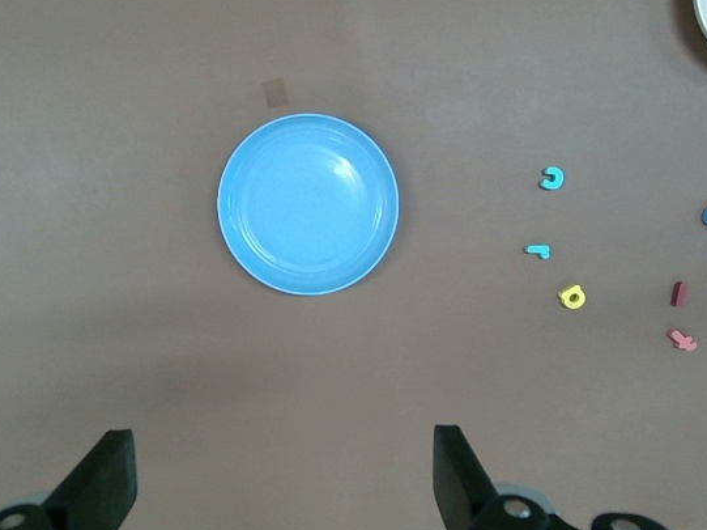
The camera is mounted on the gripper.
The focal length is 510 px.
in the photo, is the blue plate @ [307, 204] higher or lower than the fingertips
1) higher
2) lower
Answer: 1) higher
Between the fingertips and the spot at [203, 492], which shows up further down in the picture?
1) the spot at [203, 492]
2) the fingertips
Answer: 1) the spot at [203, 492]
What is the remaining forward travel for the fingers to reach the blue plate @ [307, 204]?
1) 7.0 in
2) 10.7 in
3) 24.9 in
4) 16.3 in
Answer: 4) 16.3 in
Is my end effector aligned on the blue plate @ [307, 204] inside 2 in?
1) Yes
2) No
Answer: 2) No
